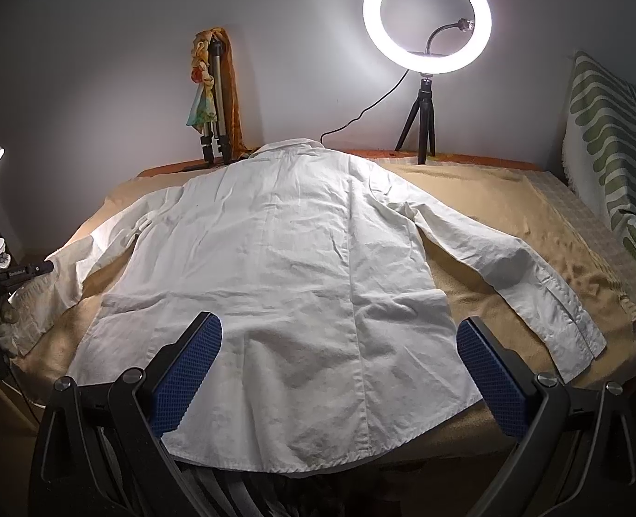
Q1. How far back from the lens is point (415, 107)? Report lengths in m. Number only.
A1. 0.558

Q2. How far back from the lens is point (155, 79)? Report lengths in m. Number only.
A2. 0.537

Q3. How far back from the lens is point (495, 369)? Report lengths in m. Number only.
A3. 0.075

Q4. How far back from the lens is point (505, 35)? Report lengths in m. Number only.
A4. 0.422

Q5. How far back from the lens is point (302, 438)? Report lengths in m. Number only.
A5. 0.207

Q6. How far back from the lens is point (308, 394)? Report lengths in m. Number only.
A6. 0.238

